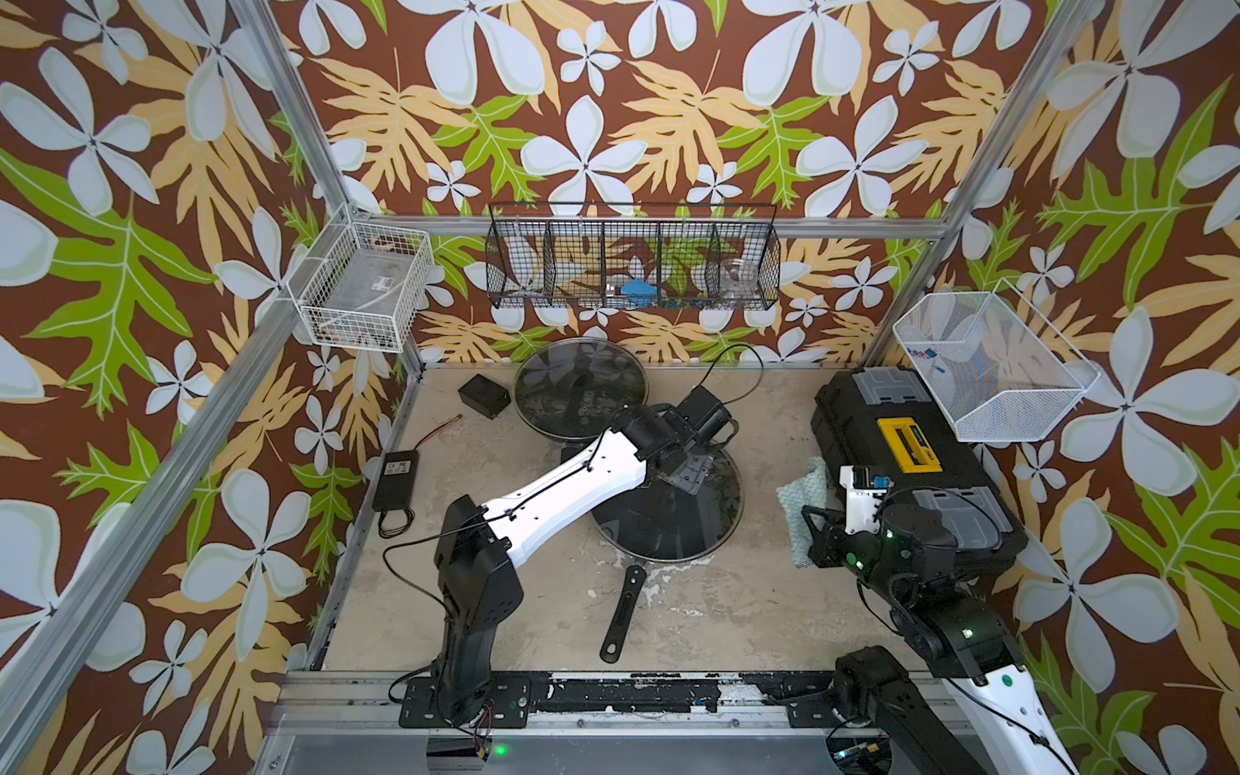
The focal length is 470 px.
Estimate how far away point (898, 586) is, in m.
0.527
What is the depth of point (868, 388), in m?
0.945
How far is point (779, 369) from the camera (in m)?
1.255
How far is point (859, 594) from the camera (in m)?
0.623
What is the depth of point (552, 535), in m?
0.516
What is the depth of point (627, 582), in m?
0.800
